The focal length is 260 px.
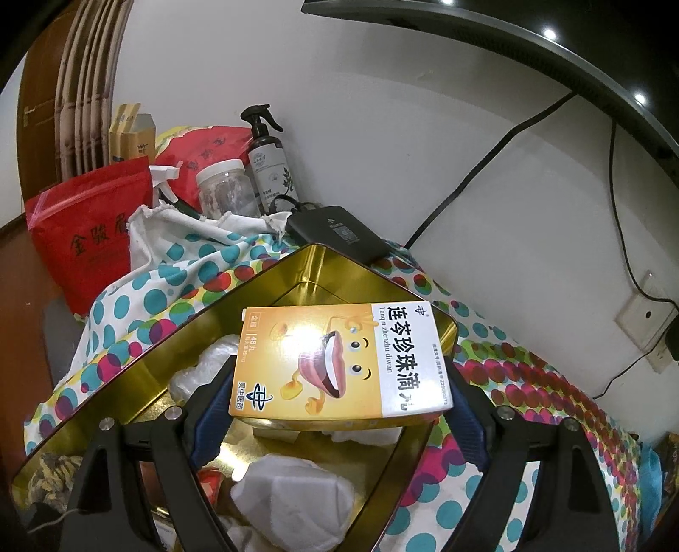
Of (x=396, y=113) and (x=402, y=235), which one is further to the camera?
(x=402, y=235)

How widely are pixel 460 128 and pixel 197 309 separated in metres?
0.340

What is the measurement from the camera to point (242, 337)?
0.105 m

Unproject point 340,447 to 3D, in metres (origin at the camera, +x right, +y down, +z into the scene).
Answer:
(0.001, 0.109, 0.156)

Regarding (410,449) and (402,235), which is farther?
(402,235)

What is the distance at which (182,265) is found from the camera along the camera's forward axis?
248mm

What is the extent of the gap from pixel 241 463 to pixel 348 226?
0.296m

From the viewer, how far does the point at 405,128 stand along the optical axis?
0.914 feet

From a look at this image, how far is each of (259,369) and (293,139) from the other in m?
0.396

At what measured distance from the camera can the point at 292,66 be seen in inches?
12.15

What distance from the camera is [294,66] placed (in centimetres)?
30.6

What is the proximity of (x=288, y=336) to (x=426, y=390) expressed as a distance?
5.9cm

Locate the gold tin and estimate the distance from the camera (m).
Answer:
(164, 355), 0.132 m

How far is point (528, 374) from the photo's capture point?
0.253m

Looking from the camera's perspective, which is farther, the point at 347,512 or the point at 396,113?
the point at 396,113

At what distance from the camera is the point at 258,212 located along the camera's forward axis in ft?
1.083

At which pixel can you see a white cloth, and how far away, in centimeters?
(293,493), 9.3 centimeters

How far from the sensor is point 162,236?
0.258 meters

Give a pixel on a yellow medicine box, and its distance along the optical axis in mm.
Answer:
[340,361], 98 mm

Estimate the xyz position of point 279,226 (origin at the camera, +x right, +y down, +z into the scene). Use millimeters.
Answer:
(-74, -77, 317)
